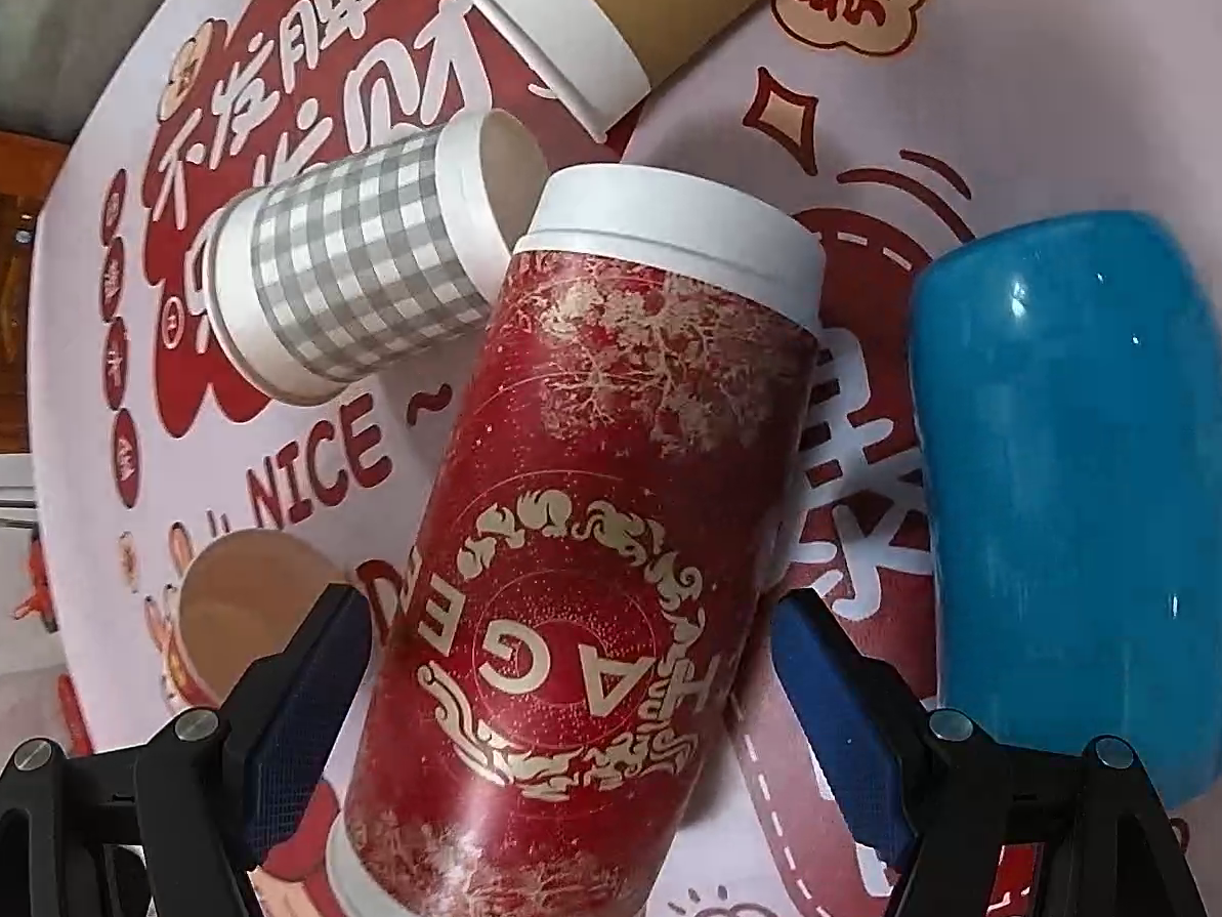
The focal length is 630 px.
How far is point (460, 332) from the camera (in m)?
0.162
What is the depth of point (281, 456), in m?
0.244
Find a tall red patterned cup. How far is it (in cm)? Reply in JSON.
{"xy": [594, 546], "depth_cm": 9.8}
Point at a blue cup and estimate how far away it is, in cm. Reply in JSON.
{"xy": [1072, 388], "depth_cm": 7.2}
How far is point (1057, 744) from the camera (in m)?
0.070
